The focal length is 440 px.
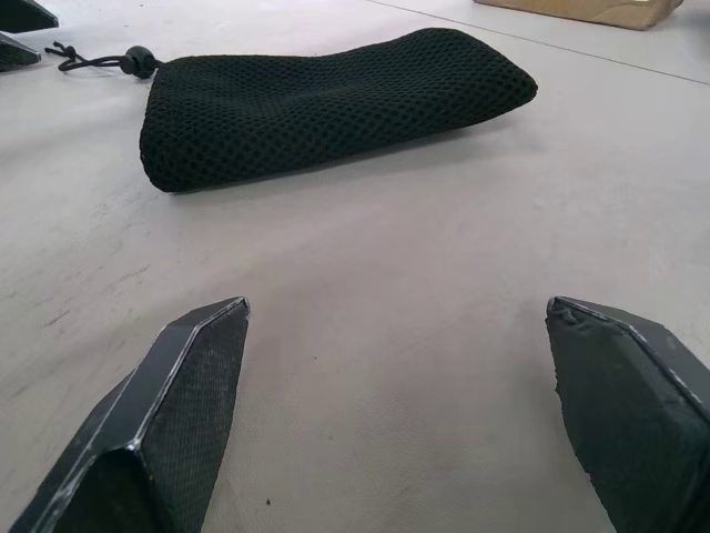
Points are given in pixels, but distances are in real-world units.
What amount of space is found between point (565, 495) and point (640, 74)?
0.756 feet

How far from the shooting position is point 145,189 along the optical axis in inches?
6.35

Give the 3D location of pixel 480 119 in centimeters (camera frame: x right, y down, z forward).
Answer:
(5.3, -6.0, 17.7)

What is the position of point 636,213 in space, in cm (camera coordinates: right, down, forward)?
(9.4, -1.7, 14.2)

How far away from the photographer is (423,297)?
119mm

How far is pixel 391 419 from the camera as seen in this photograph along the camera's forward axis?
9.5 cm

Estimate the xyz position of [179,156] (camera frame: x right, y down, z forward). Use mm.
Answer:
(-60, -39, 154)

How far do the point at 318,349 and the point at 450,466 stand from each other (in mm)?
40

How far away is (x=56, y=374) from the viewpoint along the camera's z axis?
4.13 inches

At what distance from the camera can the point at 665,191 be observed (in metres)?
0.150

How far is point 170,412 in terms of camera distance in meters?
0.062

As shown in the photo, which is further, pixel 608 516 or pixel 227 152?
pixel 227 152

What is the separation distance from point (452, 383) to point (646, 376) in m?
0.042

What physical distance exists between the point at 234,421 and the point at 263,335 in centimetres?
2.3

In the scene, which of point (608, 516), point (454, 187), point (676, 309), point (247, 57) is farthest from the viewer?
point (247, 57)

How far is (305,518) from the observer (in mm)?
81

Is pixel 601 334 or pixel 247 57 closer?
pixel 601 334

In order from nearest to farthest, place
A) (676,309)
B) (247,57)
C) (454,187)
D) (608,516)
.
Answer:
(608,516) < (676,309) < (454,187) < (247,57)

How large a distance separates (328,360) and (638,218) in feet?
0.363

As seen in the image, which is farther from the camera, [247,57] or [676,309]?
[247,57]

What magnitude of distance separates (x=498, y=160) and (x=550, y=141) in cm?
2.8

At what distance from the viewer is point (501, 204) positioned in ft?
0.484

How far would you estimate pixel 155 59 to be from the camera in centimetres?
26.2
